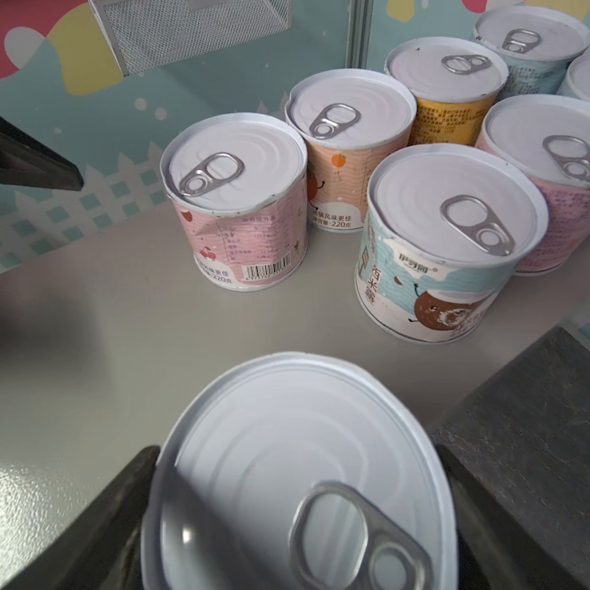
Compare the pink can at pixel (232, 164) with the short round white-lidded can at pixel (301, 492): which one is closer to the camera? Should be the short round white-lidded can.
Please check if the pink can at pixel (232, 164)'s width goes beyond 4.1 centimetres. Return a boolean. true
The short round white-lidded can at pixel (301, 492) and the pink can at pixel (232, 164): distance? It's about 5.5 inches.
